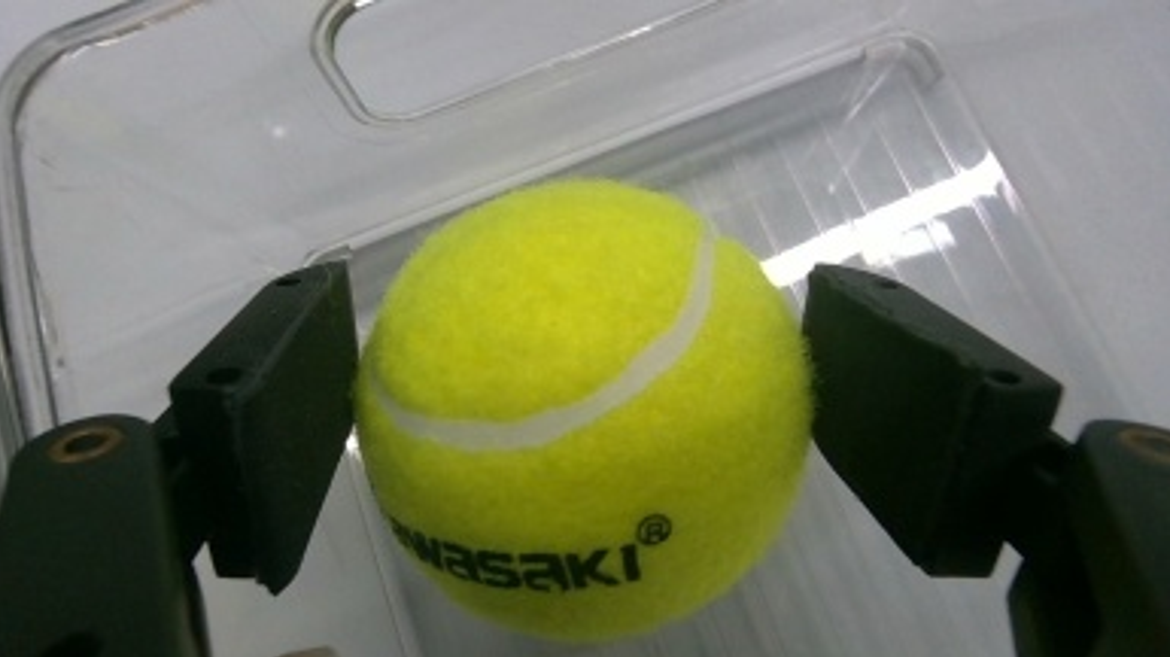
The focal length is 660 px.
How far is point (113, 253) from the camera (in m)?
0.157
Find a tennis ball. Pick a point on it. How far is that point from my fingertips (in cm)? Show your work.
Where the fingertips would meet: pixel (563, 336), depth ≈ 10.8 cm
Tennis ball: pixel (585, 403), depth ≈ 6.5 cm
Ahead = object depth - fingertip depth = 6.5 - 10.8 = -4.3 cm
Right of the fingertips ≈ 0.0 cm
Down from the fingertips ≈ 0.8 cm
Total distance = sqrt(ahead^2 + right^2 + down^2) = sqrt((-4.3)^2 + 0.0^2 + 0.8^2) = 4.4 cm
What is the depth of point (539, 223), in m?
0.075
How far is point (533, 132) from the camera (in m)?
0.147
